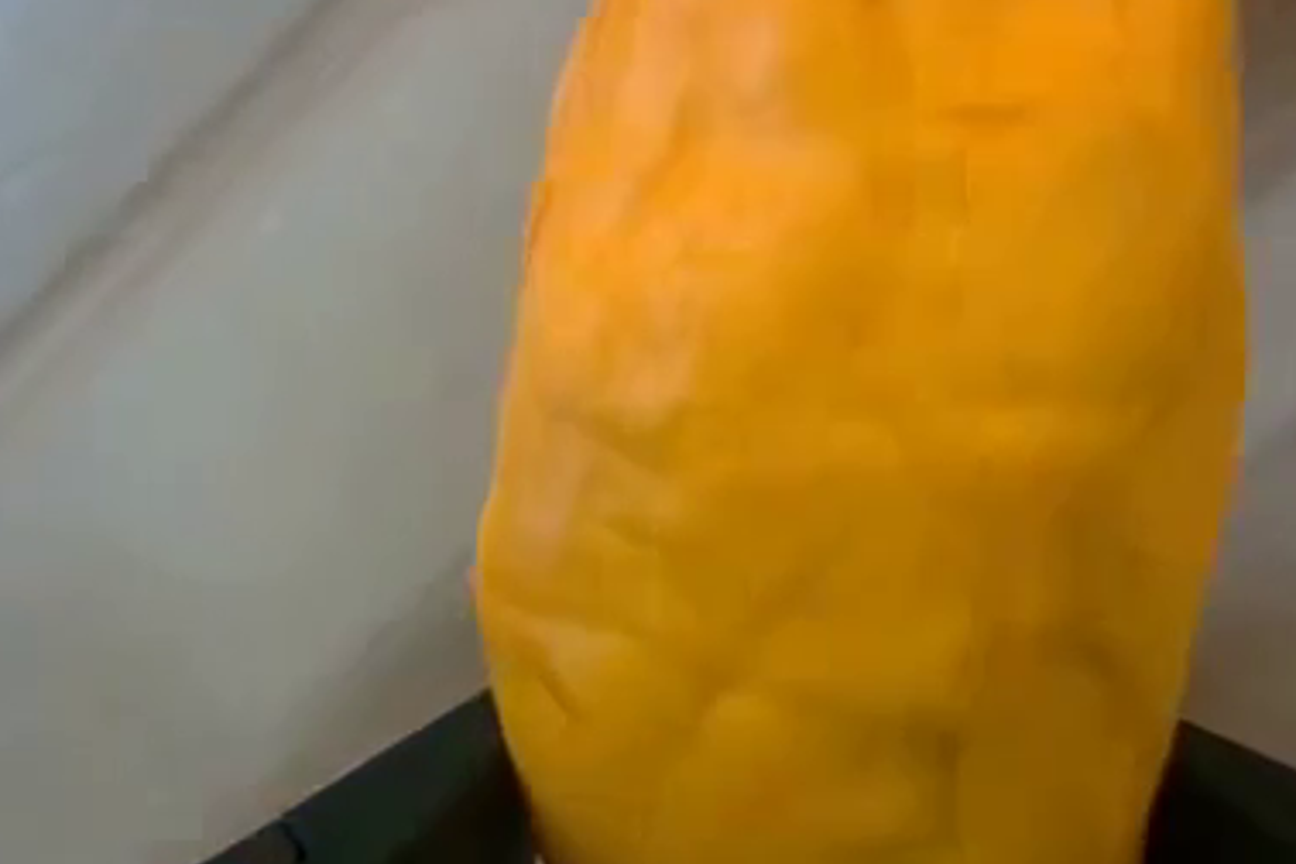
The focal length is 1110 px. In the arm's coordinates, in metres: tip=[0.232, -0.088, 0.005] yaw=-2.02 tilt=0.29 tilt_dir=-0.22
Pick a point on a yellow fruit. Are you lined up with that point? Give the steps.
Yellow fruit: pixel (876, 385)
Spot straight below the gripper: (808, 728)
Offset right in the image ≈ 0.004 m
Offset up in the image ≈ 0.031 m
Image right, in the arm's axes = (cos(yaw), sin(yaw)) = (cos(-2.02), sin(-2.02)) = (-0.434, -0.901)
Image up, in the arm's axes = (-sin(yaw), cos(yaw)) = (0.901, -0.434)
Move = offset right × image right + offset up × image up = 0.004 × (-0.434, -0.901) + 0.031 × (0.901, -0.434) = (0.026, -0.017) m
Goal = tip + move = (0.232, -0.088) + (0.026, -0.017) = (0.258, -0.105) m
Length of the move = √(0.026² + (-0.017)²) = 0.031 m
Lined up (within 0.02 m)? 0.031 ≥ 0.02, so no
